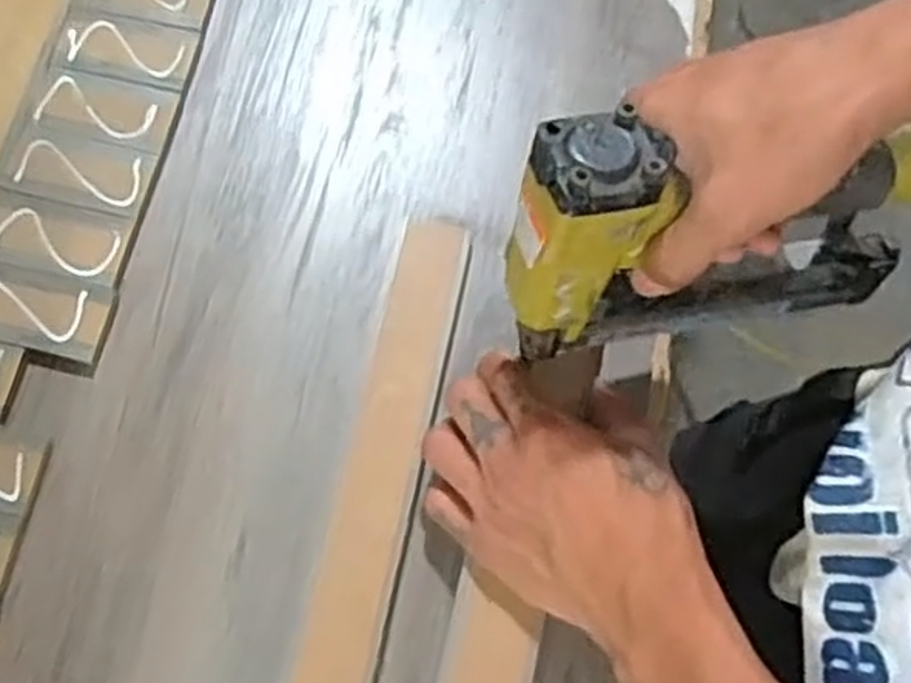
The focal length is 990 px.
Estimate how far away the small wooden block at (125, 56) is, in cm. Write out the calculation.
Edge pixels: (57, 35), (195, 62)
Actual size: about 8.0 cm
Apparent size = sqrt((195 - 57)^2 + (62 - 35)^2) = 141 px
Distance from the camera = focal length * actual size / apparent size = 990 * 8.0 / 141 = 56.2 cm
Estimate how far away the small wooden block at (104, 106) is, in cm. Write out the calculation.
Edge pixels: (34, 95), (172, 128)
Actual size: about 7.9 cm
Apparent size = sqrt((172 - 34)^2 + (128 - 95)^2) = 142 px
Distance from the camera = focal length * actual size / apparent size = 990 * 7.9 / 142 = 55.1 cm
